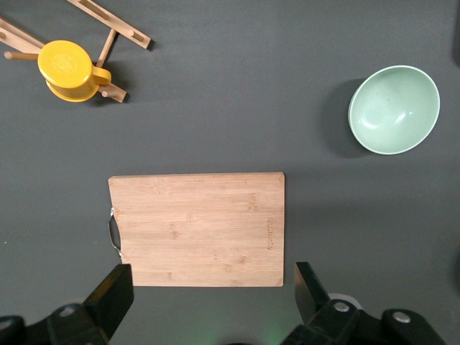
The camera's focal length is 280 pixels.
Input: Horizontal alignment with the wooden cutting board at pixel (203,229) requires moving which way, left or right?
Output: Left.
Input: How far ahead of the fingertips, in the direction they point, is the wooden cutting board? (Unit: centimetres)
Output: 37.4 cm.
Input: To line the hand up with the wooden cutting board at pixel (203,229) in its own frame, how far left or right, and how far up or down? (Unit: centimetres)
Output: Left by 4.6 cm / down by 7.6 cm.
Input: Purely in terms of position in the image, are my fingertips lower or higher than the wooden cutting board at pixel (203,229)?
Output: Lower.
